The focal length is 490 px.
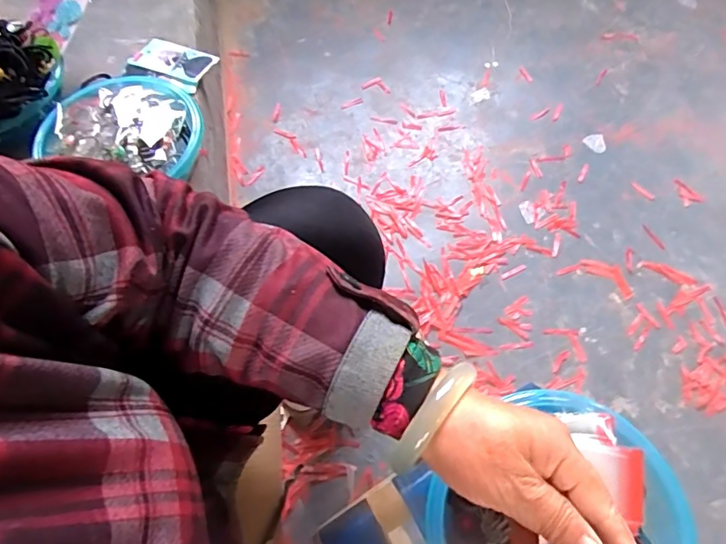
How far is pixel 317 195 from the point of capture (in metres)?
0.412

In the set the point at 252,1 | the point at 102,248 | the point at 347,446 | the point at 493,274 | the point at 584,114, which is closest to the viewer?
the point at 102,248

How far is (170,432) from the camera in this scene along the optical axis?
29.2cm

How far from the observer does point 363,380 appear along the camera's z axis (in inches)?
11.21

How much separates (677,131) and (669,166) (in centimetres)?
10.3

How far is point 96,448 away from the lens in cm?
23.6

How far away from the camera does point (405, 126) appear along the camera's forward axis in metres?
1.033

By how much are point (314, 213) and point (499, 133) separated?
2.471ft

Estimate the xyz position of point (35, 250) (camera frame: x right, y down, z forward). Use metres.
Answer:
(-0.151, -0.011, 0.233)

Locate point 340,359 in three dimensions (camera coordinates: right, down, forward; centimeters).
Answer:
(-1.2, 5.0, 29.0)

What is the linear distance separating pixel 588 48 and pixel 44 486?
1277 mm

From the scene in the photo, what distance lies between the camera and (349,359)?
0.289 metres

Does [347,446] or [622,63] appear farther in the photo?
[622,63]

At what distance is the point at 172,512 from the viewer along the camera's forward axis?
0.859ft

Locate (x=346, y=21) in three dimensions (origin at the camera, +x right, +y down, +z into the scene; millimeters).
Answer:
(-40, -614, 1161)

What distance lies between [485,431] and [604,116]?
3.235ft

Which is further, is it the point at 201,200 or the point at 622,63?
the point at 622,63

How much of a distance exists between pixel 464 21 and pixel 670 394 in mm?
930

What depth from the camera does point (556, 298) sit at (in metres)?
0.862

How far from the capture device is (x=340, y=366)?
289mm

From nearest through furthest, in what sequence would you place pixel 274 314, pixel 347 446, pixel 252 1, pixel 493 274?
pixel 274 314, pixel 347 446, pixel 493 274, pixel 252 1

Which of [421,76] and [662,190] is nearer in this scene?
[662,190]

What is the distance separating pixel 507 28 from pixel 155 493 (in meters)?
1.222
